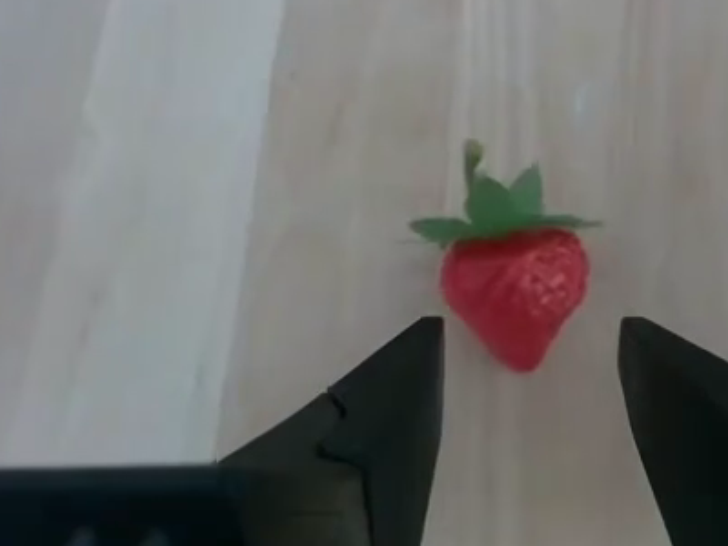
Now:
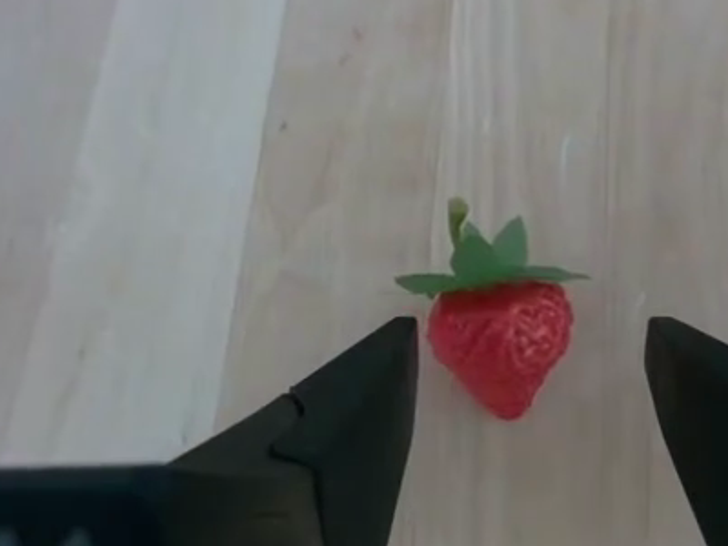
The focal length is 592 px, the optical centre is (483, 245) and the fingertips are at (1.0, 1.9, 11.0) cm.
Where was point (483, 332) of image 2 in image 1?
[498, 281]
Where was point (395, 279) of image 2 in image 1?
[409, 224]
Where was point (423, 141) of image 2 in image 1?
[436, 88]
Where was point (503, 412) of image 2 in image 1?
[517, 363]
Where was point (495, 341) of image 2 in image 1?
[511, 289]
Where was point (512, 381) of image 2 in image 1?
[527, 331]
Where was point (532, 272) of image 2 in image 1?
[547, 220]
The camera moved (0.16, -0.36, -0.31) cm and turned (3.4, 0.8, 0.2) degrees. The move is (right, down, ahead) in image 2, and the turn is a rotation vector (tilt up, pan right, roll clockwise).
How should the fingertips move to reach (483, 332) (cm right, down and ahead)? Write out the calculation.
In image 1: (498, 281)
Lens distortion: small
With the camera's turn undone = (498, 281) rotated by (-3.4, -0.8, -0.2) degrees = (490, 316)
Disparity in y = 316 − 332 = -16 px
Pixels from centre = 316 − 245 = 71 px
Depth = (focal length × move down − pixels from centre × move ahead) / disparity = (592 × (-0.36) − 71 × (-0.31)) / (-16) = (-213.12 − (-22.01)) / (-16) = -191.11 / (-16) = 11.9 cm
Right of the camera = (x − centre x) × depth / focal length = (483 − 483) × 11.9 / 592 = 0.0 cm
Down from the camera = (y − centre y) × depth / focal length = (332 − 245) × 11.9 / 592 = 1.7 cm
From the fingertips = (right, down, depth) − fingertips = (0.0, 1.7, 11.9) − (1.0, 1.9, 11.0) = (-1.0, -0.2, 0.9) cm
If I closed now, would that point be between the fingertips? maybe
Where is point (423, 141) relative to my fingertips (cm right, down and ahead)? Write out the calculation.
In image 1: (436, 88)
Lens distortion: small
With the camera's turn undone = (436, 88) rotated by (-3.4, -0.8, -0.2) degrees = (428, 125)
Disparity in y = 125 − 141 = -16 px
Pixels from centre = 125 − 245 = -120 px
Depth = (focal length × move down − pixels from centre × move ahead) / disparity = (592 × (-0.36) − (-120) × (-0.31)) / (-16) = (-213.12 − 37.2) / (-16) = -250.32 / (-16) = 15.6 cm
Right of the camera = (x − centre x) × depth / focal length = (423 − 483) × 15.6 / 592 = -1.6 cm
Down from the camera = (y − centre y) × depth / focal length = (141 − 245) × 15.6 / 592 = -2.7 cm
From the fingertips = (right, down, depth) − fingertips = (-1.6, -2.7, 15.6) − (1.0, 1.9, 11.0) = (-2.6, -4.6, 4.6) cm
If I closed now, would that point be between the fingertips? no
